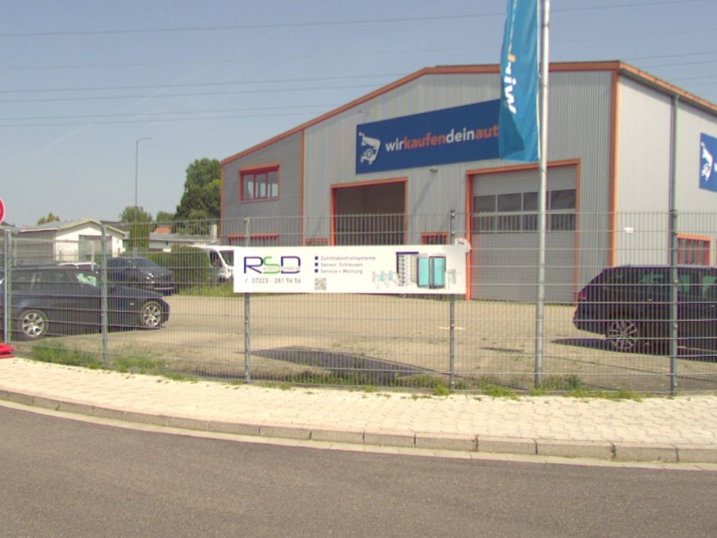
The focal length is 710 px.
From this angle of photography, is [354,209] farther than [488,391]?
Yes

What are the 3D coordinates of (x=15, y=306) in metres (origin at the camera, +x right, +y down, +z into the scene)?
(-5.66, 0.61, 10.97)

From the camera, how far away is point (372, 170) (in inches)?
1168

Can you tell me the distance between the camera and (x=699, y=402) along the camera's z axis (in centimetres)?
826

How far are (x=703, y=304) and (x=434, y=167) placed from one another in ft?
63.8

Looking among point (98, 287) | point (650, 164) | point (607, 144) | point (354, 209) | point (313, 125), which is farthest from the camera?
point (354, 209)

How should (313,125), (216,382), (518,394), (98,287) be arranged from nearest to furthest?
(518,394), (216,382), (98,287), (313,125)

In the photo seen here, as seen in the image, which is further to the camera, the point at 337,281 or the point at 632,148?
the point at 632,148

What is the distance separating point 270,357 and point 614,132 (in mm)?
16204

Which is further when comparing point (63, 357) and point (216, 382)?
point (63, 357)

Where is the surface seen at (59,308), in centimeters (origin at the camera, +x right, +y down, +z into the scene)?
(-459, 59, 1033)

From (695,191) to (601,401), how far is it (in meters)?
23.1

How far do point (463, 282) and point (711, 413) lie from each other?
2.71m

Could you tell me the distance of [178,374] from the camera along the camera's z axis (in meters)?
9.24

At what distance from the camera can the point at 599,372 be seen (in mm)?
10283

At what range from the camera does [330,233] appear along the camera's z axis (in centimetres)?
3129

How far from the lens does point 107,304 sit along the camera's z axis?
9789 millimetres

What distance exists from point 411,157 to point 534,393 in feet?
68.0

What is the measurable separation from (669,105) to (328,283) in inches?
867

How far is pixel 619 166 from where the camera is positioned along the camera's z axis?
23.5 m

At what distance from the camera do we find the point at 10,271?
10985mm

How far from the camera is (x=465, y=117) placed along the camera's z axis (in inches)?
1057

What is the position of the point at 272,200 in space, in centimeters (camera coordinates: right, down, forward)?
(-419, -319, 3374)
